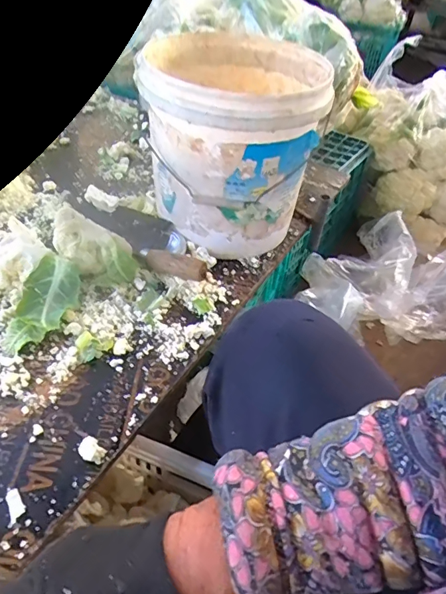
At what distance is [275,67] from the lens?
732 mm

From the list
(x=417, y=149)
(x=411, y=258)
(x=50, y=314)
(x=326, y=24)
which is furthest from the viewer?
(x=417, y=149)

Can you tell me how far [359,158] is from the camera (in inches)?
48.23

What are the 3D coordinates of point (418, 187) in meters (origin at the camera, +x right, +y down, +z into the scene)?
(0.510, -0.285, 1.222)

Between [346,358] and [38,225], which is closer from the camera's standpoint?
[346,358]

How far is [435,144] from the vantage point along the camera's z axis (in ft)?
4.046

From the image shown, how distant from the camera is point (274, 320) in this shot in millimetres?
453

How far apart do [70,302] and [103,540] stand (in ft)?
1.268

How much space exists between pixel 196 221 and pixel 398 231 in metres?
0.626

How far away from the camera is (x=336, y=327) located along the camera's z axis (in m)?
0.474

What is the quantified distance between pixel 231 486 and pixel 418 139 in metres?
1.217

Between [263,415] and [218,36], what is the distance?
1.895ft

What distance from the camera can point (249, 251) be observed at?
724 mm

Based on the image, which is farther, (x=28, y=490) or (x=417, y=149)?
(x=417, y=149)

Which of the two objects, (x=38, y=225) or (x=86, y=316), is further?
(x=38, y=225)

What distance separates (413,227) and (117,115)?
2.745 ft

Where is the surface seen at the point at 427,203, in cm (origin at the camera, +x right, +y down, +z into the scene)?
(53.9, -24.8, 123.6)

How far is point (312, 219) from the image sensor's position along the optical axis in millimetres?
812

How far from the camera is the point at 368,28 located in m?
2.207

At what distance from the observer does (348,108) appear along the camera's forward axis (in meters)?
1.034

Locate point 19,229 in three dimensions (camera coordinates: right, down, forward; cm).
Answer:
(-29.5, -9.8, 67.9)

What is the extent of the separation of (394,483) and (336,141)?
1.109 meters

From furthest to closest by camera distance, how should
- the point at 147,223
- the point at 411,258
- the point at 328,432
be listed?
the point at 411,258, the point at 147,223, the point at 328,432
